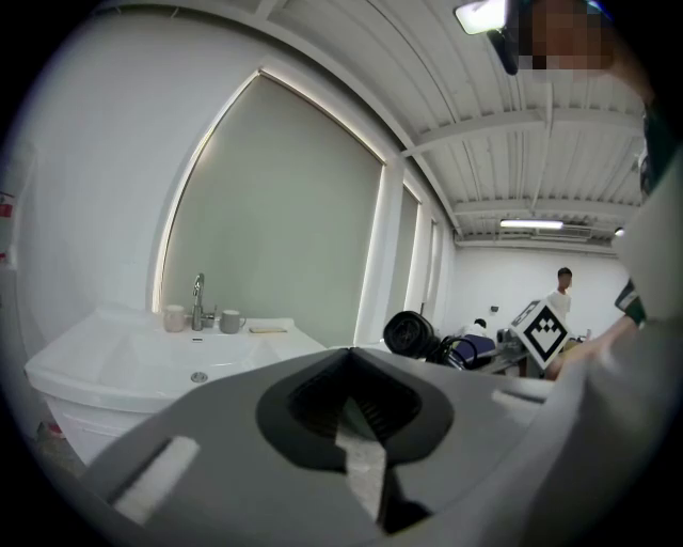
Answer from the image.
Q1. Please report the distance between the lens and the white sink counter near column 268, row 340. [inches] Number only.
A1. 26.6

Q2. is pixel column 221, row 141 more distant from the lens than the tap near column 200, row 300
Return a boolean.
A2. True

Q3. I'm checking: pixel column 298, row 194 further than 30 in from the camera? Return a boolean.
A3. True

Q4. Is pixel column 424, row 270 at a shallower depth than pixel column 303, row 238? Return a boolean.
A4. False

Q5. nearer the camera? pixel column 457, row 243 or pixel column 472, row 165
A5. pixel column 472, row 165

Q6. What's the depth of pixel column 223, row 325 in this frame in inches? Number only.
A6. 23.1

Q7. What's the distance between the white sink counter near column 268, row 340 and the tap near column 200, row 300 in inches? Number only.
A7. 13.6

